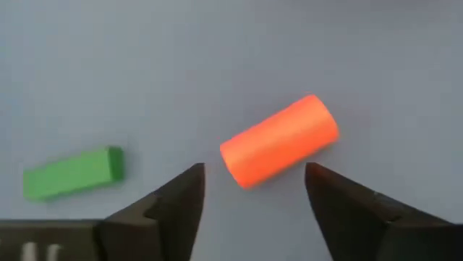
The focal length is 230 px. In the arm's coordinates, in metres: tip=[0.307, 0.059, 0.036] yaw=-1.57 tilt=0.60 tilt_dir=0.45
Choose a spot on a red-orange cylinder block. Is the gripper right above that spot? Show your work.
Red-orange cylinder block: at (279, 141)
Going straight down, the gripper lands at: (262, 171)
Error right in the image: about 0.010 m
Error up in the image: about 0.017 m
Image right, in the arm's axes = (cos(yaw), sin(yaw)) = (cos(-1.57), sin(-1.57)) = (0.001, -1.000)
Image up, in the arm's axes = (-sin(yaw), cos(yaw)) = (1.000, 0.001)
Move = error right * image right + error up * image up = 0.010 * (0.001, -1.000) + 0.017 * (1.000, 0.001) = (0.017, -0.010) m
New position = tip + move = (0.307, 0.059) + (0.017, -0.010) = (0.324, 0.049) m
Length of the move = sqrt(0.017^2 + (-0.010)^2) = 0.01972 m
Lined up (within 0.02 m)? 0.01972 < 0.02, so yes
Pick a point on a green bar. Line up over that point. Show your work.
Green bar: at (71, 172)
Going straight down, the gripper lands at: (262, 171)
Error right in the image: about -0.144 m
Error up in the image: about -0.001 m
Image right, in the arm's axes = (cos(yaw), sin(yaw)) = (cos(-1.57), sin(-1.57)) = (0.001, -1.000)
Image up, in the arm's axes = (-sin(yaw), cos(yaw)) = (1.000, 0.001)
Move = error right * image right + error up * image up = -0.144 * (0.001, -1.000) + (-0.001) * (1.000, 0.001) = (-0.001, 0.144) m
New position = tip + move = (0.307, 0.059) + (-0.001, 0.144) = (0.306, 0.203) m
Length of the move = sqrt((-0.001)^2 + 0.144^2) = 0.144 m
Lined up to begin with (within 0.02 m)? 0.144 >= 0.02, so no
